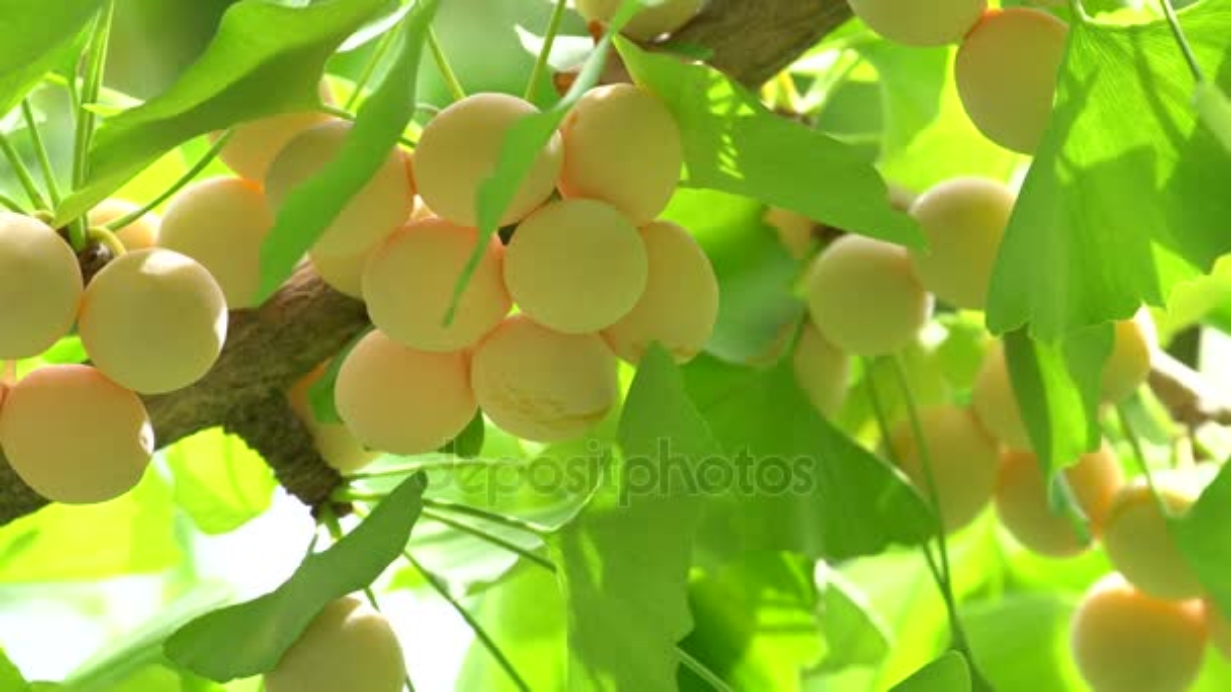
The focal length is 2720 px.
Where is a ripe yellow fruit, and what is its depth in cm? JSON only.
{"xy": [478, 156], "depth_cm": 42.5}
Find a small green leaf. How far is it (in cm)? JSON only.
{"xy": [766, 152], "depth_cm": 43.1}
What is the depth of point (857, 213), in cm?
43.0
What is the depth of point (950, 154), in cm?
64.4
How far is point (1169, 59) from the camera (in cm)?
45.5
